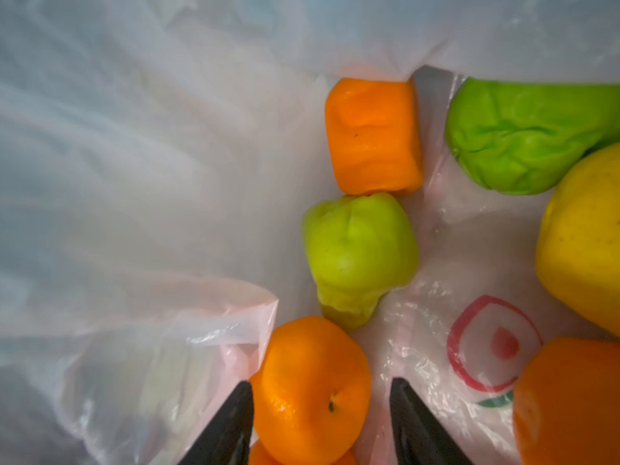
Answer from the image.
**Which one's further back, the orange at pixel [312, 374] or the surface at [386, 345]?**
The surface at [386, 345] sits farther back.

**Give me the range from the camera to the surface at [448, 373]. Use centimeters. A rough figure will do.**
Close to 15 cm.

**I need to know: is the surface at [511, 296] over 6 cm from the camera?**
Yes

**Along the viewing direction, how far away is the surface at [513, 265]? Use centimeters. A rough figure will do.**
Estimated at 15 cm.

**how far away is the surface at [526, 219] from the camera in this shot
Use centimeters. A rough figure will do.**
Approximately 15 cm.

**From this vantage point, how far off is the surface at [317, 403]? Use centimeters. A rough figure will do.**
12 cm, roughly.

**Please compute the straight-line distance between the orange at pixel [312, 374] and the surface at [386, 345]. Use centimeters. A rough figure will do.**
About 7 cm.

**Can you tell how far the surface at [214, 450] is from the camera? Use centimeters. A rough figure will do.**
That's 6 cm.

